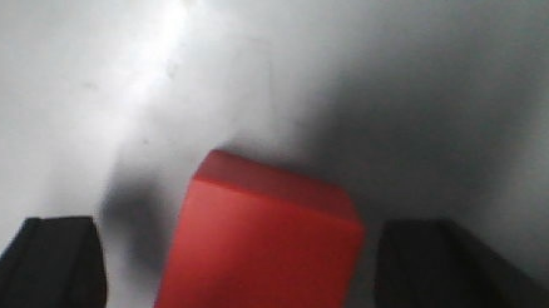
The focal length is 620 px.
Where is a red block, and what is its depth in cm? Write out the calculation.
Location: (270, 238)
Edge pixels: (173, 244), (344, 297)
Apparent span = √((344 - 173)² + (297 - 244)²) = 179 px
True span ≈ 3.5 cm
Depth = focal length × true span / apparent span = 620 × 3.5 / 179 = 12.1 cm
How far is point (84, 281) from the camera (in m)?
0.11
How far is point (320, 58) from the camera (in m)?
0.16
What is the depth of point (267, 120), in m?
0.16
